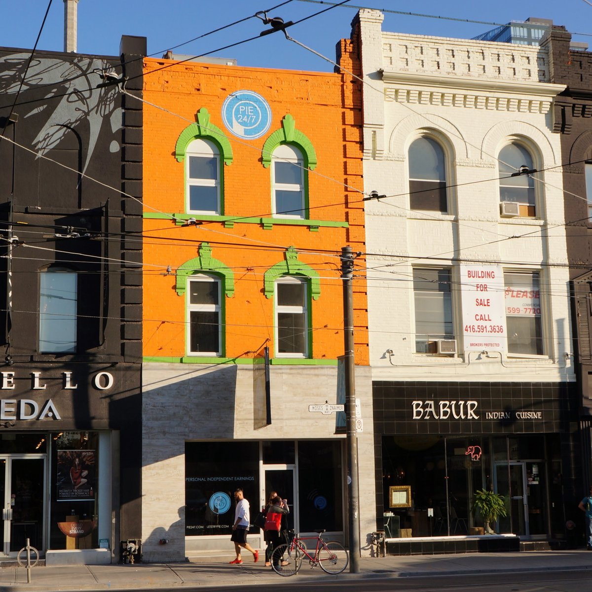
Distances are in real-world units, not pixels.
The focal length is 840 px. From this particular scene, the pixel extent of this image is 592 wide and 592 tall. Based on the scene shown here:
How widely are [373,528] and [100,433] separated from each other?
23.1 feet

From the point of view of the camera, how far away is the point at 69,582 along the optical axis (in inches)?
640

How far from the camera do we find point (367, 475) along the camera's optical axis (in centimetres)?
2098

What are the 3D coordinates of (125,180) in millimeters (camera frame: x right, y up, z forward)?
(-4163, 2817, 20500)

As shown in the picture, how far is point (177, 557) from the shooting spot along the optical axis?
19.5 m

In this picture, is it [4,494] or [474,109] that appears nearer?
[4,494]

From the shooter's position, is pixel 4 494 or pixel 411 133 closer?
pixel 4 494

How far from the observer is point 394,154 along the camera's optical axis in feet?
74.1

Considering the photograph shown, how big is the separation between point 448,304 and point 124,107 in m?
9.82

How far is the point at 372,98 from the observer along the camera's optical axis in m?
22.5

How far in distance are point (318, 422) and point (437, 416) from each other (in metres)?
3.20

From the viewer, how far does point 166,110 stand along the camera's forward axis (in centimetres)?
2100

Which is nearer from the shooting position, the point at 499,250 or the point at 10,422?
the point at 10,422

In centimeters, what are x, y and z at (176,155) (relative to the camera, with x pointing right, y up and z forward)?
(-297, 351, 2095)

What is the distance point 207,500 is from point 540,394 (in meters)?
9.23

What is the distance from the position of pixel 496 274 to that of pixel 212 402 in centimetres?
848

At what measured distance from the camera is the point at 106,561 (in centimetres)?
1914

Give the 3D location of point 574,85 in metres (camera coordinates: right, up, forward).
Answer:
(7.92, 6.00, 23.95)

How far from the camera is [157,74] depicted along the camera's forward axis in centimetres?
2108

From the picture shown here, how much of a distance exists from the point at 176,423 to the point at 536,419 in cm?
953

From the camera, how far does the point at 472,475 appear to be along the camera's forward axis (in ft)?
73.2
